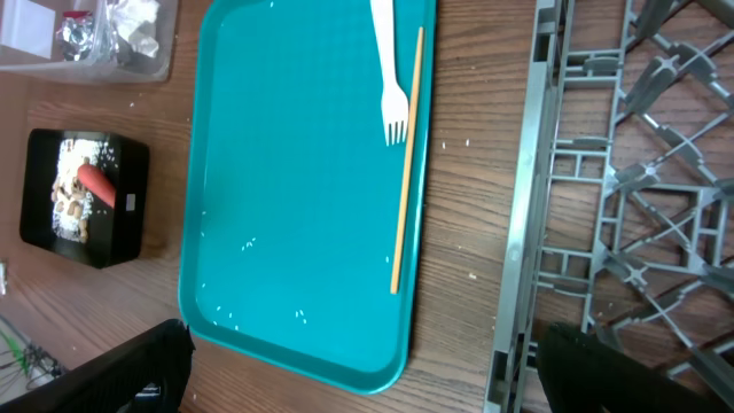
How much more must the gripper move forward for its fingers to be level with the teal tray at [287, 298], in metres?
Approximately 0.245 metres.
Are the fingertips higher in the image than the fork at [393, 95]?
No.
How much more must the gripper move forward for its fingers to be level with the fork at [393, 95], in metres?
Approximately 0.276 metres.
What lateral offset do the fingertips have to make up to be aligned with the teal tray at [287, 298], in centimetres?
Left: 8.2 centimetres.
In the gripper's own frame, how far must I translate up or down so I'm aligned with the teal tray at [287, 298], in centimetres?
Down: 18.3 centimetres.
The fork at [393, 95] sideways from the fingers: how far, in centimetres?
Right: 2.6 centimetres.
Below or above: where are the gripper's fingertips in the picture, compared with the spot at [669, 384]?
Above.
